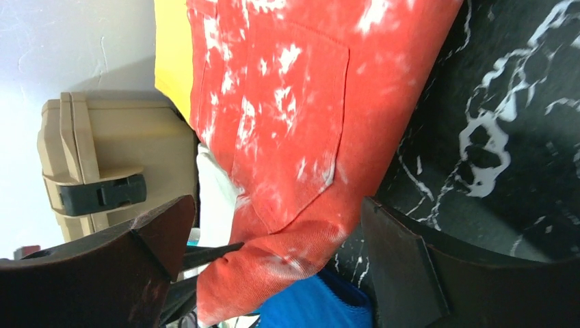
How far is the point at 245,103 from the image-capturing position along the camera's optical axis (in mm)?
270

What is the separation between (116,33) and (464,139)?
615mm

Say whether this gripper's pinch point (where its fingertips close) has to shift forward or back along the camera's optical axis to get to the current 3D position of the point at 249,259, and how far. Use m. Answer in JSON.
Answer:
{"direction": "forward", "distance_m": 0.028}

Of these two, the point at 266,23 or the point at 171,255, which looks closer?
the point at 171,255

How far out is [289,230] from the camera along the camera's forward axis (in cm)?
18.1

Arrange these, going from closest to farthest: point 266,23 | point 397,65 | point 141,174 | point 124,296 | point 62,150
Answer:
point 124,296 < point 397,65 < point 266,23 < point 62,150 < point 141,174

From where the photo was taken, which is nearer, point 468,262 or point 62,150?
point 468,262

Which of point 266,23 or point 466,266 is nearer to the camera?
point 466,266

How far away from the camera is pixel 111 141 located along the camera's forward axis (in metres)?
0.42

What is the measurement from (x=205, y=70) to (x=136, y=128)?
21.4 centimetres

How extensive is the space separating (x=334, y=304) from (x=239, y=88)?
0.21m

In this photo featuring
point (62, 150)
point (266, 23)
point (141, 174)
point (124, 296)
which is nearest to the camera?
point (124, 296)

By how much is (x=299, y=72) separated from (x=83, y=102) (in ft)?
1.53

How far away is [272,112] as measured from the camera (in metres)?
0.23

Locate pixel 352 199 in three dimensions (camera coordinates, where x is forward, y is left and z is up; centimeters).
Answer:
(15.7, -3.3, -1.7)

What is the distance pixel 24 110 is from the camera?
0.51m

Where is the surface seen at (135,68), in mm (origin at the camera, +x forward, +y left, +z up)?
(591, 312, 198)

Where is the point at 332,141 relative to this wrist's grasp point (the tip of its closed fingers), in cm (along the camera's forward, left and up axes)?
(1.9, -3.2, 3.2)

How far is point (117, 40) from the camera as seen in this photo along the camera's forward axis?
1.802ft

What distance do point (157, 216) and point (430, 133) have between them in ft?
0.48

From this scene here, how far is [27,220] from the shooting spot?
1.924 ft

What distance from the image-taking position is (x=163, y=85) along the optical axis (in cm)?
51.2

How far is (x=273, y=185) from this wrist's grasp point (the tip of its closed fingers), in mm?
67

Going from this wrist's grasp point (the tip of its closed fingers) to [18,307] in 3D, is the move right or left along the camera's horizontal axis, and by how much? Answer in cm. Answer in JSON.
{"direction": "left", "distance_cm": 4.3}

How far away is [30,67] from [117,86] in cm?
13.2

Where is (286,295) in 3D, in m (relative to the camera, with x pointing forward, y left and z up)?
(0.307, 0.004, -0.133)

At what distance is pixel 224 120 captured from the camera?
0.30 m
